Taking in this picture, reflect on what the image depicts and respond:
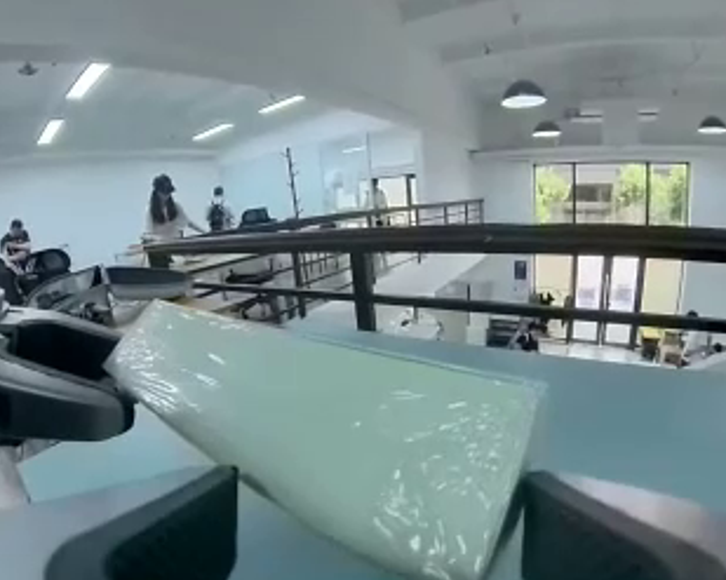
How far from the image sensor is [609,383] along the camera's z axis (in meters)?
0.581

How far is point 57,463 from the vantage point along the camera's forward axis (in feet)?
1.547

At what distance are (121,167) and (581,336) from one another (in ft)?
32.016

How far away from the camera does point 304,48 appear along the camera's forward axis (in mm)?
2866

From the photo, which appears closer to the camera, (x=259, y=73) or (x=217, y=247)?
(x=217, y=247)

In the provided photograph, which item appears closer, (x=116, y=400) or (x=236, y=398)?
(x=236, y=398)

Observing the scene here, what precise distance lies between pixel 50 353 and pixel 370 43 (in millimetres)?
4420

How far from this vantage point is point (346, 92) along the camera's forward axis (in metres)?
3.413

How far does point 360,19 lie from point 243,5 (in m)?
1.637

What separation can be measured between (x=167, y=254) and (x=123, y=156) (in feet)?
16.693

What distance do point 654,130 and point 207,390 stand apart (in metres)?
7.391

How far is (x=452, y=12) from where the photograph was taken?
11.949 ft

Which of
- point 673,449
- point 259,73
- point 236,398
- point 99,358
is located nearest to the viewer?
point 236,398

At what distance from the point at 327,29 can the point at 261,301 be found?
2814 millimetres

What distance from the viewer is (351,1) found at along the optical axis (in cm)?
324.0

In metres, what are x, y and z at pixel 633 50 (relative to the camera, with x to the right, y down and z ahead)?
(3.899, -3.523, 3.784)

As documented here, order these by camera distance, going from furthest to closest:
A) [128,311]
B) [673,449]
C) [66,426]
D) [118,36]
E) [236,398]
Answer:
[118,36], [128,311], [673,449], [66,426], [236,398]

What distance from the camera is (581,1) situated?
3085 millimetres

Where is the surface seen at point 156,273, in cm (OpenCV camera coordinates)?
(-97.5, -8.1, 153.5)

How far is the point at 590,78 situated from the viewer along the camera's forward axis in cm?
475.0

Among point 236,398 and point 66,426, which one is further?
point 66,426

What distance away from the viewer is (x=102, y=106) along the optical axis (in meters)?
4.421

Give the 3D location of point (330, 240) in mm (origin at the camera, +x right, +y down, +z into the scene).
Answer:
(-112, -168, 1188)
